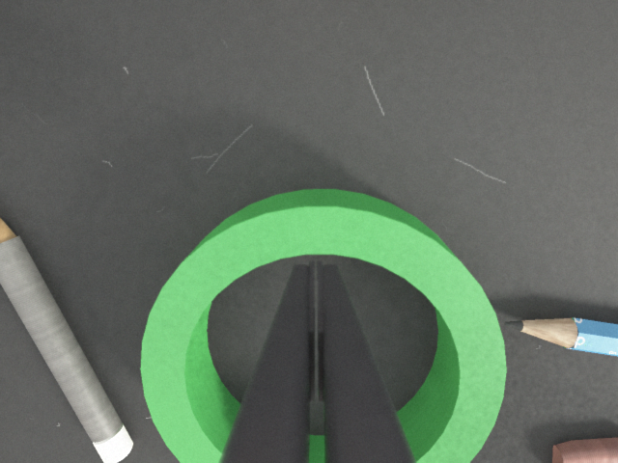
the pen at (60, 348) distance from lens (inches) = 5.5
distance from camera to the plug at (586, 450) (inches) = 5.7
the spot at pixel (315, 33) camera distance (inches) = 4.7
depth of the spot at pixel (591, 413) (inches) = 5.9
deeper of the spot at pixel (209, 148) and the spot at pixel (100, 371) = spot at pixel (100, 371)
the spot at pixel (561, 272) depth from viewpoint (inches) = 5.3
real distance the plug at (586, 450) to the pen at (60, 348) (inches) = 6.8
